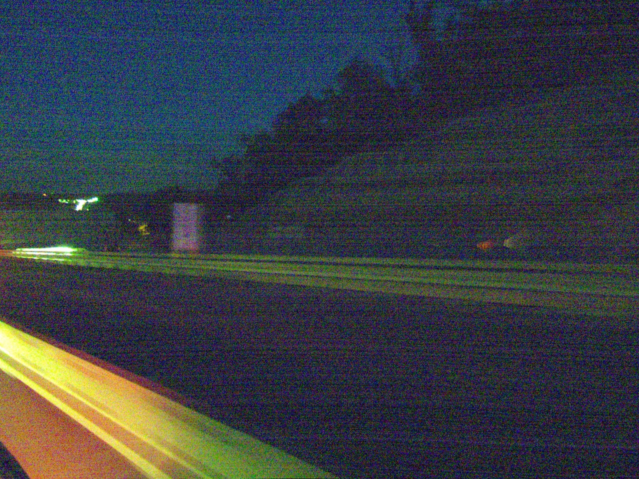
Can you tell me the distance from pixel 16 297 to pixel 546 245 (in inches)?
1568

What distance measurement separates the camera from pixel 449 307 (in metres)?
8.51

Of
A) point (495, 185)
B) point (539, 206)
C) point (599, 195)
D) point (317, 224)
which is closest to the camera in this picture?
point (599, 195)

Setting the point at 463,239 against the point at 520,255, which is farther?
the point at 463,239

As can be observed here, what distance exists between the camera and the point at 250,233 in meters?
69.5

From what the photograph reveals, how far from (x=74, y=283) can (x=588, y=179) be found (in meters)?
44.0

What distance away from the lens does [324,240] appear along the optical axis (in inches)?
2282

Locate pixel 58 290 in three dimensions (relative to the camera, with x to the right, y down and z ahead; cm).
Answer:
(-861, 164, 1275)

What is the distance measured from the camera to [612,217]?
1518 inches

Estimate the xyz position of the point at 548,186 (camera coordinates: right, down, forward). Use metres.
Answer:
(23.39, -5.24, 41.92)

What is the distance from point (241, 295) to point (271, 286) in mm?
2982

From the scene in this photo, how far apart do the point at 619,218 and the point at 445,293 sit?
123 feet

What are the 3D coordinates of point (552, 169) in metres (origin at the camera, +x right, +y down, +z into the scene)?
(23.78, -7.03, 41.98)

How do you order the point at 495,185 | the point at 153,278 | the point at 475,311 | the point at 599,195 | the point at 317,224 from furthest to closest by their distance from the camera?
1. the point at 317,224
2. the point at 495,185
3. the point at 599,195
4. the point at 153,278
5. the point at 475,311

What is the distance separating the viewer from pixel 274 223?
66170 millimetres

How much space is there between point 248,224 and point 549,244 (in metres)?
48.0

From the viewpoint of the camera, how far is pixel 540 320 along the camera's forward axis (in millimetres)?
7154

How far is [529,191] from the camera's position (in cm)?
4291

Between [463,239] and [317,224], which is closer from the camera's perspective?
[463,239]

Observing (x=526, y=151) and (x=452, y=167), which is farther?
(x=452, y=167)

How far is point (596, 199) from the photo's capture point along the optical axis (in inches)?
1552

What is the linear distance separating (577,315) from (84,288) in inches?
557

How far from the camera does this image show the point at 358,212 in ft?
181
